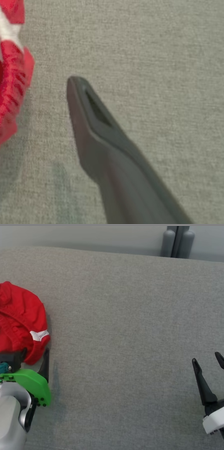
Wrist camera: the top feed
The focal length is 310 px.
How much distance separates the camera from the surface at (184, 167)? 17.6 centimetres
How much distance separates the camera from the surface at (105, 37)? 20.3 centimetres
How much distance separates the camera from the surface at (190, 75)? 20.6 centimetres
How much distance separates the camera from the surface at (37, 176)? 14.9 centimetres
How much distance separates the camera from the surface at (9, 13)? 12.1 centimetres
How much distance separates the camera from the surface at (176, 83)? 20.0 centimetres
